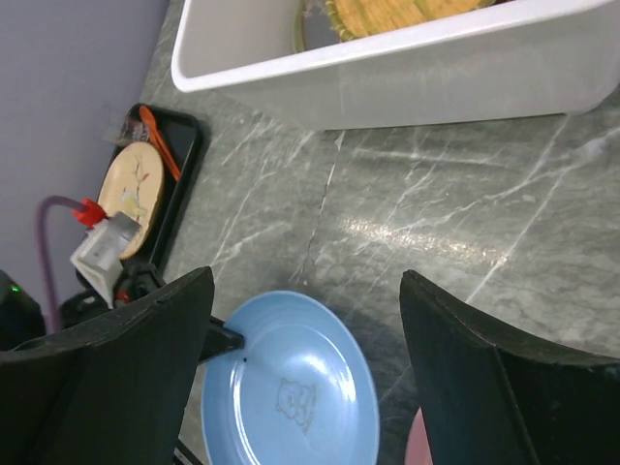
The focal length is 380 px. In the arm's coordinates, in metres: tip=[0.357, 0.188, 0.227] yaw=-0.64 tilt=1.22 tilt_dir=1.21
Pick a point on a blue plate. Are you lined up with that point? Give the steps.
Blue plate: at (289, 399)
Going straight down, the gripper lands at: (468, 306)
Gap right in the picture ≈ -0.151 m
Gap up in the picture ≈ -0.081 m
Picture right, in the arm's axes = (cos(yaw), sin(yaw)) = (cos(-0.64), sin(-0.64)) = (0.802, -0.597)
Picture up, in the arm's axes = (-sin(yaw), cos(yaw)) = (0.597, 0.802)
Move = gap right × picture right + gap up × picture up = -0.151 × (0.802, -0.597) + (-0.081) × (0.597, 0.802) = (-0.169, 0.025) m
Target = tip + move = (0.357, 0.188) + (-0.169, 0.025) = (0.188, 0.213) m
Length of the move = √((-0.169)² + 0.025²) = 0.171 m
Lined up (within 0.02 m)? 0.171 ≥ 0.02, so no
